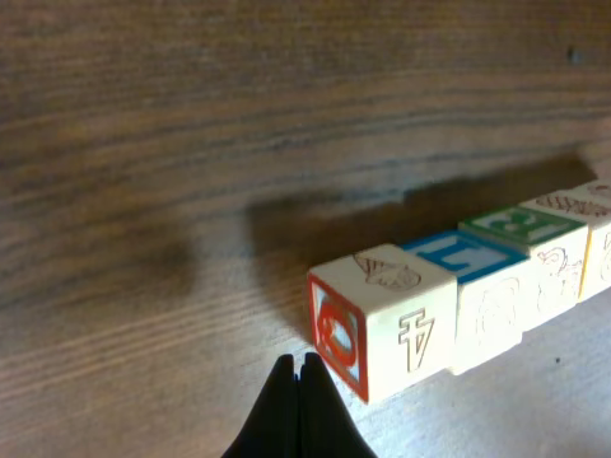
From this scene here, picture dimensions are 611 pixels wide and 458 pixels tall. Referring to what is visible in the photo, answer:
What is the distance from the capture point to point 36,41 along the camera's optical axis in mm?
79

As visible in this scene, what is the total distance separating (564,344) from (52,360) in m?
0.229

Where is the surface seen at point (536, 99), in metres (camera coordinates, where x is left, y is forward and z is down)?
(-0.085, 0.152, -0.048)

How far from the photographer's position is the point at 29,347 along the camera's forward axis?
93mm

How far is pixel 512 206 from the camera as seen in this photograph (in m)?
0.156

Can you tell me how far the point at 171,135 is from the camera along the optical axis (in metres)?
0.096

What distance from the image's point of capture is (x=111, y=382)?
0.105 m

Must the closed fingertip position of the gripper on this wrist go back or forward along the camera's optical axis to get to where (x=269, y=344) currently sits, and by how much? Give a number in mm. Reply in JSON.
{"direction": "forward", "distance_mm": 30}

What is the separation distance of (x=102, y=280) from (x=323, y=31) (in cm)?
8.3

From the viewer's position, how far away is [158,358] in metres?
0.109

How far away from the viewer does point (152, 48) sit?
8.9 centimetres

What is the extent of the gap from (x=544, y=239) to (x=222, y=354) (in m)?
0.103

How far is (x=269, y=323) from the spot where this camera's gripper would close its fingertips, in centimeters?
3.0

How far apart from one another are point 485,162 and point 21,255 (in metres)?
0.142

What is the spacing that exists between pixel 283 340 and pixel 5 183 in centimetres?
8.2

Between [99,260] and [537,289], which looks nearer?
[99,260]

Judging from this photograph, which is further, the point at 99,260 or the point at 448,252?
the point at 448,252

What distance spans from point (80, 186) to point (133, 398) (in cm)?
5.8

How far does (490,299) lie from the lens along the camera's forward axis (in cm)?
11.8

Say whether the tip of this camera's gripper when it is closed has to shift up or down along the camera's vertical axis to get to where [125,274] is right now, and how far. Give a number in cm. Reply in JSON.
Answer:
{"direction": "up", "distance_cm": 2.3}

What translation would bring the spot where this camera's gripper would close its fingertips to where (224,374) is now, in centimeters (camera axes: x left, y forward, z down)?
(2.2, 2.5, 0.9)

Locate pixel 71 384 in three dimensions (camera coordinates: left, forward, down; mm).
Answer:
(57, 100, 38)

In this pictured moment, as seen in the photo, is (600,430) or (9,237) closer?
(9,237)

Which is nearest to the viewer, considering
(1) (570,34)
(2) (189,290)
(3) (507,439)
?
(2) (189,290)

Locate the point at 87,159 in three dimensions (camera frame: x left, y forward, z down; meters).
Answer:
(0.047, 0.089, -0.015)

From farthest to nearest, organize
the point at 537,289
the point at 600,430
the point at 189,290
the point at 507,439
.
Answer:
the point at 600,430 → the point at 507,439 → the point at 537,289 → the point at 189,290

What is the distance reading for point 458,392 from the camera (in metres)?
0.179
